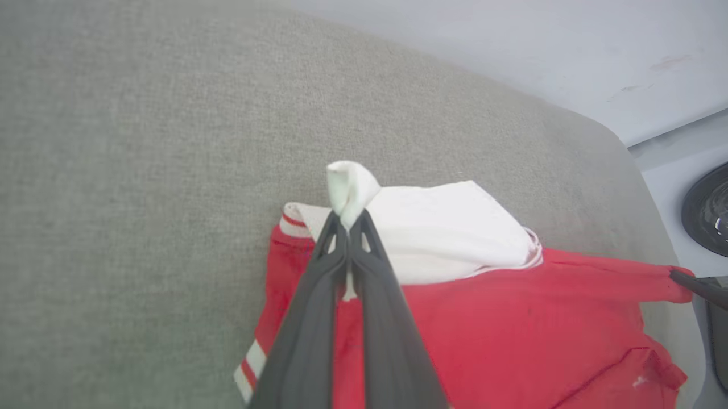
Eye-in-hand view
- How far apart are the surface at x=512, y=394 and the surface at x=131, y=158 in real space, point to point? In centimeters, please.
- Measured in 3D, the distance from the surface at x=512, y=394 to the surface at x=131, y=158 is 31.1 cm.
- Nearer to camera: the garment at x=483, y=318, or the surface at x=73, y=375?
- Between the surface at x=73, y=375 and the garment at x=483, y=318, the nearer to the camera turns out to be the surface at x=73, y=375.
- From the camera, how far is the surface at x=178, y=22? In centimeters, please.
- Measured from the camera, the surface at x=178, y=22 is 21.4 cm away.
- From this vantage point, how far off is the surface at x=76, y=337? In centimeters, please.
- The z-distance from the camera to the surface at x=76, y=337 is 12.3 cm.
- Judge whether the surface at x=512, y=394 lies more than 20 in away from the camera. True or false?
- false
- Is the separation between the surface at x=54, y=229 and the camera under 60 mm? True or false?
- false
